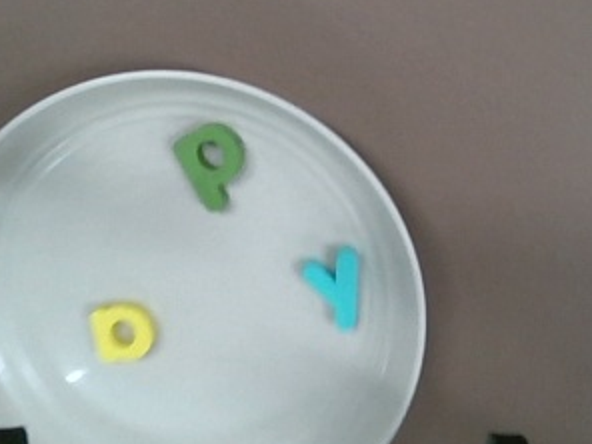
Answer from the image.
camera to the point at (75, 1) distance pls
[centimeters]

Maybe 30.7 cm.

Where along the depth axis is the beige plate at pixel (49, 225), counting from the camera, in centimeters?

Its depth is about 32.6 cm.

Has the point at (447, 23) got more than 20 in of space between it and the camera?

No

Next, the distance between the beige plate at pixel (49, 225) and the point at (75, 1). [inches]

Straight line: 3.7 in.

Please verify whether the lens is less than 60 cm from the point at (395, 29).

Yes

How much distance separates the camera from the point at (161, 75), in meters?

Somewhere near 0.287 m.

